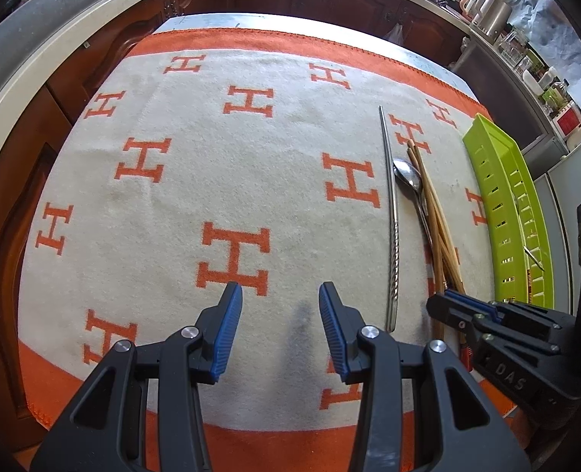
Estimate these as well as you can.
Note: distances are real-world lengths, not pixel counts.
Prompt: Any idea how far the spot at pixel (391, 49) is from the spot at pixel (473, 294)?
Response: 0.424 m

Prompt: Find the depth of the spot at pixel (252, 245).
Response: 0.153 m

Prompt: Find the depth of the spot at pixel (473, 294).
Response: 0.170 m

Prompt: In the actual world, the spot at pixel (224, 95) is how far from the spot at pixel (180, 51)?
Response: 0.133 m

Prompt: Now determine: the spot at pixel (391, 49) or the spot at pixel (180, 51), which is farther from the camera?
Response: the spot at pixel (391, 49)

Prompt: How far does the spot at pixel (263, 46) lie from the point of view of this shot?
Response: 0.230 m

